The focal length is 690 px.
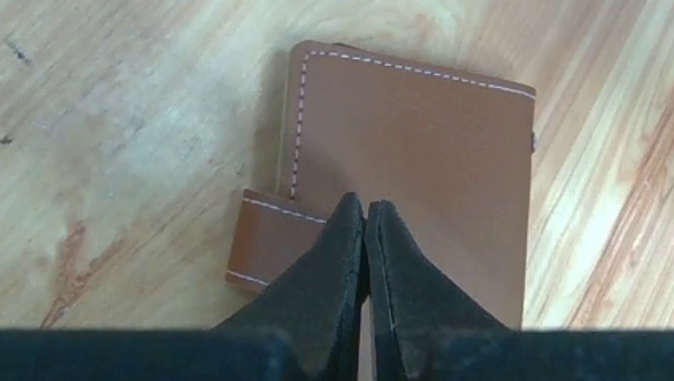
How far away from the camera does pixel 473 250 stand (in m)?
0.194

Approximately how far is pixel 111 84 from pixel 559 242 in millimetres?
147

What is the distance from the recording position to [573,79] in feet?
0.744

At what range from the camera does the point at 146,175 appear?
15.8 cm

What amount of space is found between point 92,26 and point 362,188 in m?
0.075

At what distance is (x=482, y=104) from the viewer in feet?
0.636

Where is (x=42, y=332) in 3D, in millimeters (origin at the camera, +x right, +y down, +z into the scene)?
(-15, 7, 36)

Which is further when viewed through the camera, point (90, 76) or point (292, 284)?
point (90, 76)

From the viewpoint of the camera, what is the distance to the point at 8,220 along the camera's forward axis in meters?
0.145

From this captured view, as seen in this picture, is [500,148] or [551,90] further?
[551,90]

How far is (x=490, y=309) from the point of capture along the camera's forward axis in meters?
0.197

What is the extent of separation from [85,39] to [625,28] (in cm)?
18.4

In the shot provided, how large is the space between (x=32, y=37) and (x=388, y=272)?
0.309ft

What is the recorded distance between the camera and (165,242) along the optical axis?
0.161 meters

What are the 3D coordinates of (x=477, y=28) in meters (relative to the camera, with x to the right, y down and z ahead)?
(0.043, -0.050, 0.205)

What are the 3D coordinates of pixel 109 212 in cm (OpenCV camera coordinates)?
(-4.9, 0.4, 15.4)

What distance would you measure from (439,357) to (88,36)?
136 millimetres

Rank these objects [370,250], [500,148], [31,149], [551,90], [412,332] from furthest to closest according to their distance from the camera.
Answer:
[551,90] > [500,148] > [31,149] > [370,250] > [412,332]

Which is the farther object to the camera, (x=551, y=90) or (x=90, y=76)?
(x=551, y=90)

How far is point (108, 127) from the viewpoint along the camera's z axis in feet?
0.504

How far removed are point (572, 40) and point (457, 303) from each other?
0.536 ft

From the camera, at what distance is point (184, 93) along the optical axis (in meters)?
0.162

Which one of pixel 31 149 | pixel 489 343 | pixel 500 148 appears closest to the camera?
pixel 489 343
